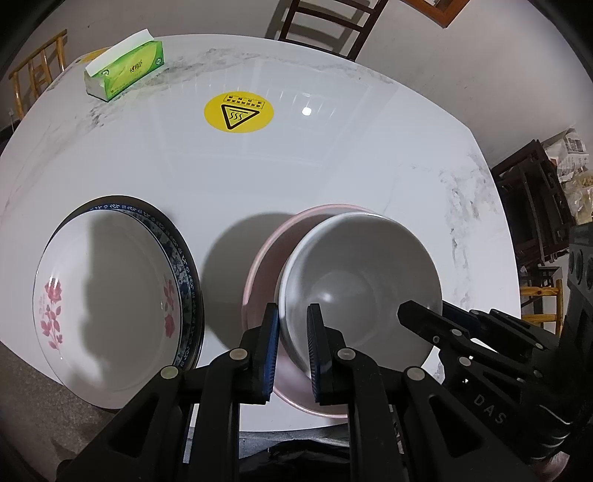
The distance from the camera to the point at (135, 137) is 21.4 cm.
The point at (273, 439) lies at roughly 18.5 cm from the camera.
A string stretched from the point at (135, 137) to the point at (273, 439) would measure 39.8 cm.
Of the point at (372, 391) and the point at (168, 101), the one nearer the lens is the point at (372, 391).
